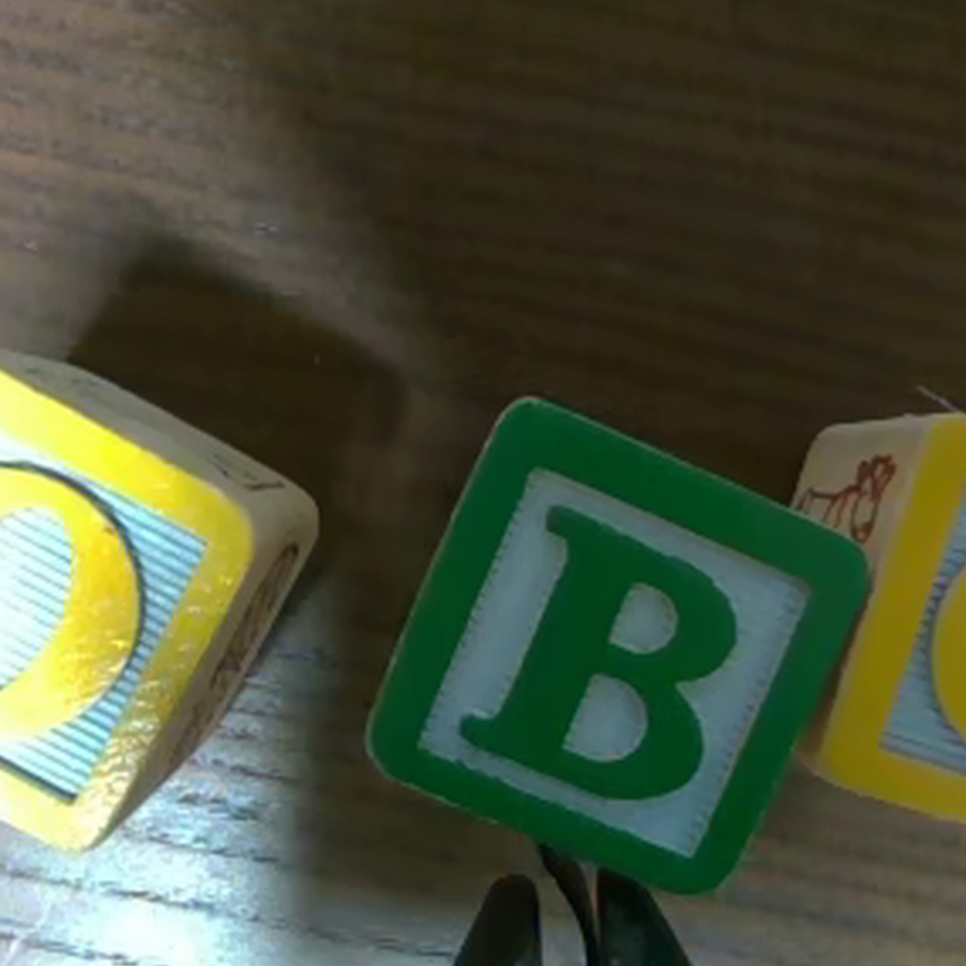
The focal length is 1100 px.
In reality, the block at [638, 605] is 2.9 centimeters wide.
